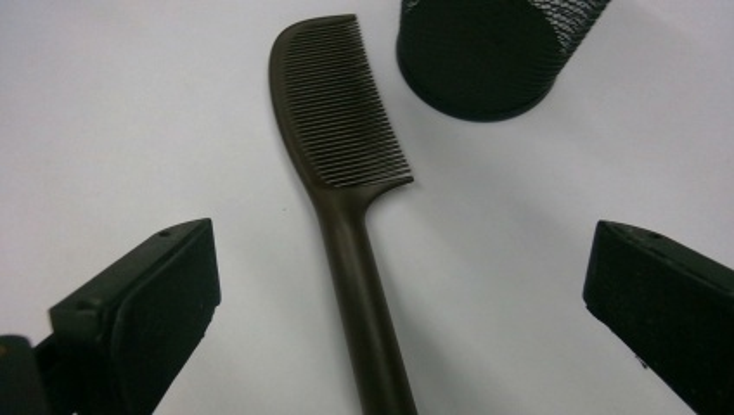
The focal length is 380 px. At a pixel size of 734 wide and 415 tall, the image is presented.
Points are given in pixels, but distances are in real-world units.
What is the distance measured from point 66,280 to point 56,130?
0.078 m

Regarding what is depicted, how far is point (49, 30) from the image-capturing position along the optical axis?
8.07 inches

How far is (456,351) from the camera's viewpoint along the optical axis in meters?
0.148

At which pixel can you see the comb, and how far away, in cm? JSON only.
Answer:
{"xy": [347, 189], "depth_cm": 16.2}

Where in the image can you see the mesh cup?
(494, 52)

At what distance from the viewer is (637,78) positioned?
0.188 meters

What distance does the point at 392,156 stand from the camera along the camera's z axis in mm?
172

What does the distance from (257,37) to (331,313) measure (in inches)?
5.90

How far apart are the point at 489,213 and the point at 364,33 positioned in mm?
116

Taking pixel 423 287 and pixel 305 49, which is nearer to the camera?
pixel 423 287

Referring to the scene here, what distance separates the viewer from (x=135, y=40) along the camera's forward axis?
202mm

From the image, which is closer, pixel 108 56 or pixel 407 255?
pixel 407 255

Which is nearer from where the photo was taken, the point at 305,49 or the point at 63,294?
the point at 63,294

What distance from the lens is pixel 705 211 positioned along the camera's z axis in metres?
0.165

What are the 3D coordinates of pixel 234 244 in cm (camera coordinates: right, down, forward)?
(-5.7, 1.7, 16.4)

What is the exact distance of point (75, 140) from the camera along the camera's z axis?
7.17 inches

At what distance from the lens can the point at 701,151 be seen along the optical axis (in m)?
0.175

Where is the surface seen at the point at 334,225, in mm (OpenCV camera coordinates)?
(-13, 8, 153)

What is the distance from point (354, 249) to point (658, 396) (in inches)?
5.05
